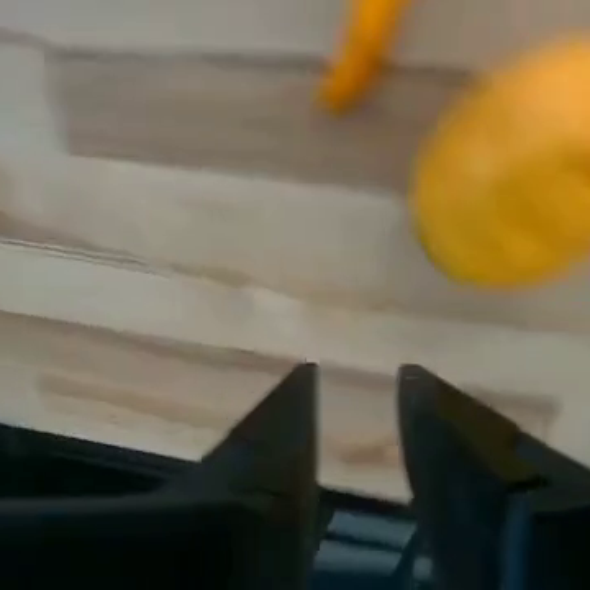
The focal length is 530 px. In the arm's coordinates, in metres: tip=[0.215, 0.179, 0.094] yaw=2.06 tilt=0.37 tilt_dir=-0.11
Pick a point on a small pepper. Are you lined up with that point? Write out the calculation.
Small pepper: pixel (359, 54)
Going straight down, the gripper lands at: (406, 180)
Error right in the picture: about -0.018 m
Error up in the picture: about 0.043 m
Picture right, in the arm's axes = (cos(yaw), sin(yaw)) = (cos(2.06), sin(2.06)) = (-0.470, 0.883)
Picture up, in the arm's axes = (-sin(yaw), cos(yaw)) = (-0.883, -0.470)
Move = error right * picture right + error up * picture up = -0.018 * (-0.470, 0.883) + 0.043 * (-0.883, -0.470) = (-0.030, -0.036) m
Goal = tip + move = (0.215, 0.179) + (-0.030, -0.036) = (0.185, 0.143) m
Length of the move = sqrt((-0.030)^2 + (-0.036)^2) = 0.047 m
Lined up (within 0.02 m)? 0.047 >= 0.02, so no
